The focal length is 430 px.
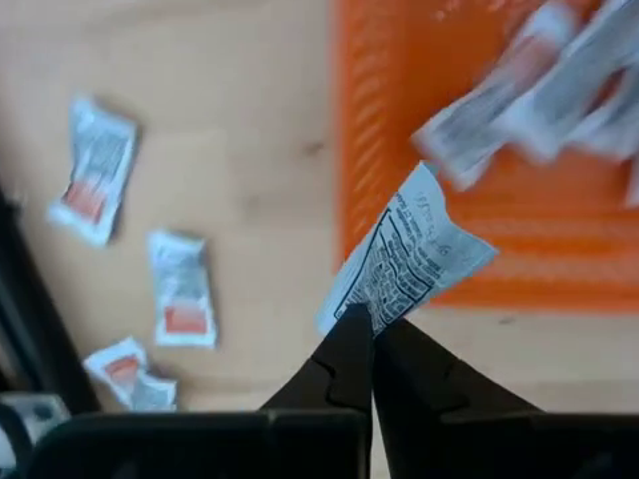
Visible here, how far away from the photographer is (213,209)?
0.612 ft

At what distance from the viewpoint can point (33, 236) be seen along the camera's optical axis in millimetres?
205

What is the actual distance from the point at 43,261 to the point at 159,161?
0.085 metres

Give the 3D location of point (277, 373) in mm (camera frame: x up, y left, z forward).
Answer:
(-68, 21, 220)

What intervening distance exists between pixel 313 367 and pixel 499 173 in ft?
0.405

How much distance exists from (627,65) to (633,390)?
14.7 cm

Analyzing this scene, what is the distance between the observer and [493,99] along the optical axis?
150 mm

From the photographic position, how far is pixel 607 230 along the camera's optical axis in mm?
164

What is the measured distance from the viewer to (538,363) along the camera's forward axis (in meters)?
0.196

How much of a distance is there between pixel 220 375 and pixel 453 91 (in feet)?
0.576

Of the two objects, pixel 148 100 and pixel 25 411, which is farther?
pixel 25 411

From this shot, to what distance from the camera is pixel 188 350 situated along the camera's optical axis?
0.221m

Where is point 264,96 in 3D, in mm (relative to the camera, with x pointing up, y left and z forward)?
(54, 21, 164)

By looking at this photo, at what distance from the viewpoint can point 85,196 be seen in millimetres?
188

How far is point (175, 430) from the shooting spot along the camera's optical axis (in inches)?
1.36

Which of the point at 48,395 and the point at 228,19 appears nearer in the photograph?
the point at 228,19

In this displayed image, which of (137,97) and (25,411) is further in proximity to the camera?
(25,411)

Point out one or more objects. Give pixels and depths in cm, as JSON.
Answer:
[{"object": "orange bin", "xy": [537, 253], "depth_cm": 17.2}, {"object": "packet", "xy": [410, 266], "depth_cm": 9.8}]
